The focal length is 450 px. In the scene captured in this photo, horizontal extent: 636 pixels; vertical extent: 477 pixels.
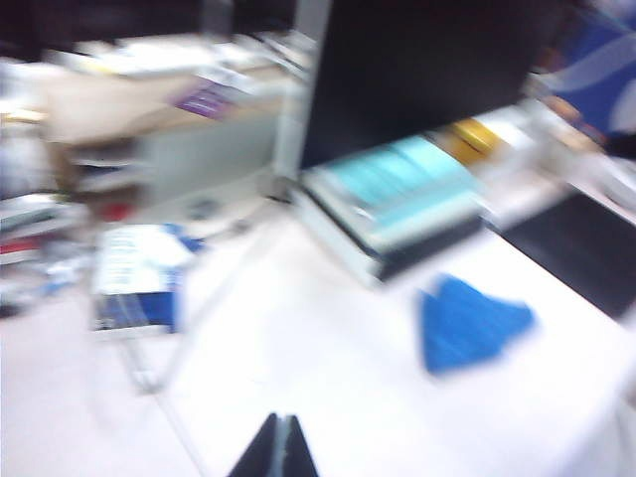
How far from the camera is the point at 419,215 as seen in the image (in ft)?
2.339

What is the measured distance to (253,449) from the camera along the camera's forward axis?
0.083 metres

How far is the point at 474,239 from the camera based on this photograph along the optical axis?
822mm

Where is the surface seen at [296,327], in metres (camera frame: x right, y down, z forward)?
(-0.041, 0.120, 0.615)

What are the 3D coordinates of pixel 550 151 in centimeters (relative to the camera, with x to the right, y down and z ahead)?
(50.5, -20.0, 102.6)

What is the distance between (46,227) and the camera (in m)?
0.617

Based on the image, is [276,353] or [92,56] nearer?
[276,353]

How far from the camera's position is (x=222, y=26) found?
0.737 meters

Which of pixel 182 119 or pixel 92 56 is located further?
pixel 92 56

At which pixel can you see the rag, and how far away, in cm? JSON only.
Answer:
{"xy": [467, 322], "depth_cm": 65.5}

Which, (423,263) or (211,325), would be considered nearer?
(211,325)

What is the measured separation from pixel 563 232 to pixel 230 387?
2.290 feet

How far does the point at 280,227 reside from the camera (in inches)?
29.89

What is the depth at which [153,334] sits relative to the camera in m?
0.567

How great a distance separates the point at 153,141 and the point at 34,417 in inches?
14.01

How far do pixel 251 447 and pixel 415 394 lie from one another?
526 mm

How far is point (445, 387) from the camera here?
0.586 metres

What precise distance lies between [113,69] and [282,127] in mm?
320
